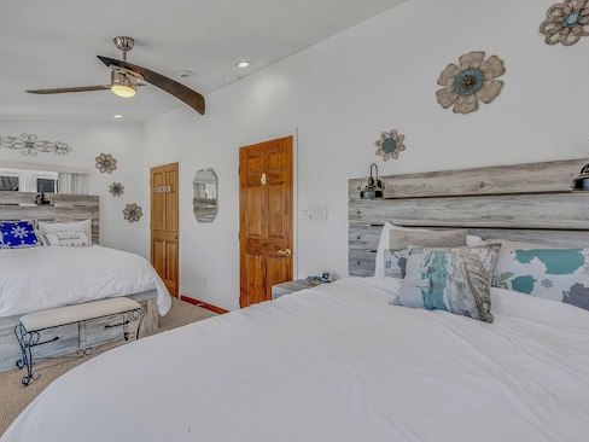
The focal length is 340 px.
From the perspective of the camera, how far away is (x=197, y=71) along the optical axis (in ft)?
11.4

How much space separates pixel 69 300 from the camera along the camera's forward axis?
2754 millimetres

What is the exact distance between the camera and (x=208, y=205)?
4.30m

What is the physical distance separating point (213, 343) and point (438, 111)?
7.09 feet

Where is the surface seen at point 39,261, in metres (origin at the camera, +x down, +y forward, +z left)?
(0.37, 3.01, 2.37)

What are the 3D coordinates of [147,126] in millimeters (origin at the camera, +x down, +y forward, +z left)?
(-1534, 5356, 2383)

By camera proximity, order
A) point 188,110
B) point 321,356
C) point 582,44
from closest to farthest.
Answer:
point 321,356, point 582,44, point 188,110

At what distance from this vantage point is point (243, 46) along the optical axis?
118 inches

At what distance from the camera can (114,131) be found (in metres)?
5.22

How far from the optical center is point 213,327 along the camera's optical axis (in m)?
1.40

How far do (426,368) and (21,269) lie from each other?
311cm

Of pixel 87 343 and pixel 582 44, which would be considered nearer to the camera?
pixel 582 44

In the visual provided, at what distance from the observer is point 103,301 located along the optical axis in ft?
9.40

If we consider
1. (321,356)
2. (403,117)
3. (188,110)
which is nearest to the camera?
(321,356)

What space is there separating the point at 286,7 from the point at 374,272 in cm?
204

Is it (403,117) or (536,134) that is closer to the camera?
(536,134)

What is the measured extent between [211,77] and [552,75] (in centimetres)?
298

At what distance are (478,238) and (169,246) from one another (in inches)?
164

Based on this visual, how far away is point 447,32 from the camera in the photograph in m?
2.42

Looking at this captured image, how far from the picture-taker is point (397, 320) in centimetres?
157

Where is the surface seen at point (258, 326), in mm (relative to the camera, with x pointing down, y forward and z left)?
(443, 1443, 155)

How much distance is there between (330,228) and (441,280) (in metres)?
1.44

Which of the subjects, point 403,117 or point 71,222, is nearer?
point 403,117
